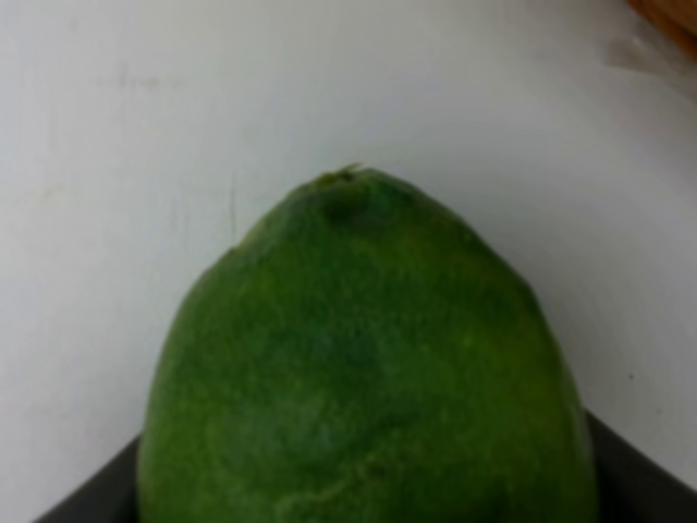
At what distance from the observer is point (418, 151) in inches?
5.65

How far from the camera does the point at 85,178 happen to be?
0.438ft

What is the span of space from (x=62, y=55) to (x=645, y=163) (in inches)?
4.89

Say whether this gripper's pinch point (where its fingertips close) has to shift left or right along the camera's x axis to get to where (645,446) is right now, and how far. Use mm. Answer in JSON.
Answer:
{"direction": "right", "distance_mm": 39}

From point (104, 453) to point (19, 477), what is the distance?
0.050 m

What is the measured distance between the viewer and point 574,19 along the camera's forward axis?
0.147m

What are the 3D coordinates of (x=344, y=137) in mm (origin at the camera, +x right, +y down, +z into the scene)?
(-1, -27, 141)

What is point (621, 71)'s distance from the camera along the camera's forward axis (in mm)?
149

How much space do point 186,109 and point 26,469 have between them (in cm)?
7.9

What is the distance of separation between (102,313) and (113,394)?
1.7 cm

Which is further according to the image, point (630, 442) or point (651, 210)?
point (651, 210)

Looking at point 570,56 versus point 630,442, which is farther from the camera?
point 570,56

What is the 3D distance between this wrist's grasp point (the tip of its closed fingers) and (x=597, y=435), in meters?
0.039

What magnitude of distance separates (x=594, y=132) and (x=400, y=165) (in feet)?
0.144

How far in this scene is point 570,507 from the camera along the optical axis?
0.087m

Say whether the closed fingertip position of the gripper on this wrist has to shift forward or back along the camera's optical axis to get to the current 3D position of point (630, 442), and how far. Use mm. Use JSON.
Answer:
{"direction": "back", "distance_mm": 24}

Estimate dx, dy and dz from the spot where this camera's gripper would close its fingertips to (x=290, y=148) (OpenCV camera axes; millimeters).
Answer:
(-15, -54, 19)

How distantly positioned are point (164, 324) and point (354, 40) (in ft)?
0.233

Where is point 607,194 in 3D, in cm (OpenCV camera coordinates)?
(5.7, -1.5, 14.8)

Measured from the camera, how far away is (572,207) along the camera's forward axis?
0.149 m

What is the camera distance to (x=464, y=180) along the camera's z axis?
0.478 feet

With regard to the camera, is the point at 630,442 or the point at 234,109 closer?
the point at 630,442

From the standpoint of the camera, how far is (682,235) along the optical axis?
15.0cm

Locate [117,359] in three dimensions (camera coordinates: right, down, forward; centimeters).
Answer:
(-4.8, 2.0, 13.7)

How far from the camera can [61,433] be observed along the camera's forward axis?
13.6cm
